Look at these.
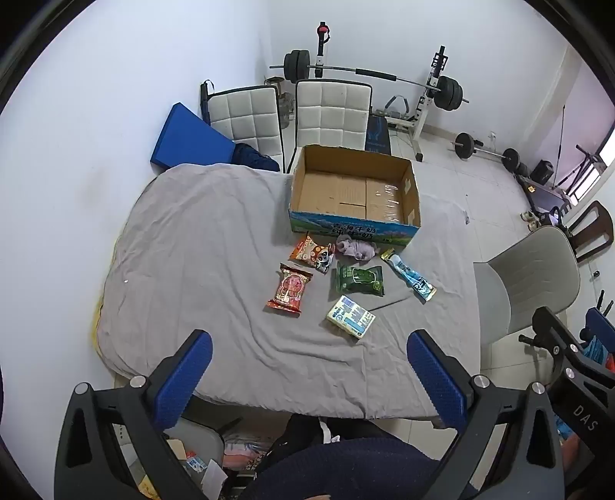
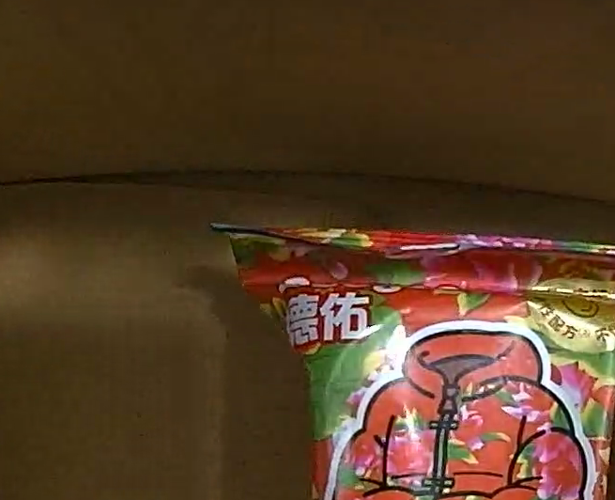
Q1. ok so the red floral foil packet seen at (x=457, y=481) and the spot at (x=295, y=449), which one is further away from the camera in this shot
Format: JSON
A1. {"estimate": "spot at (x=295, y=449)"}

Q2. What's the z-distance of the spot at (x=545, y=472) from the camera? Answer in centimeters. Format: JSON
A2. {"estimate_cm": 8.2}

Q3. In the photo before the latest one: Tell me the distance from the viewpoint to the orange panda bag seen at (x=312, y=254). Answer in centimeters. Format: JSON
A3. {"estimate_cm": 56.8}

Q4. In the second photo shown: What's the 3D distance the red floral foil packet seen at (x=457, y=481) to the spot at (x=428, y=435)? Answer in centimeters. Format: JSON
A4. {"estimate_cm": 0.9}

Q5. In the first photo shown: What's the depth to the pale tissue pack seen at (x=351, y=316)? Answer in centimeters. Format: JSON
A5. {"estimate_cm": 48.7}

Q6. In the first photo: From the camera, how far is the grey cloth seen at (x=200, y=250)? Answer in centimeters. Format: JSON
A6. {"estimate_cm": 59.3}

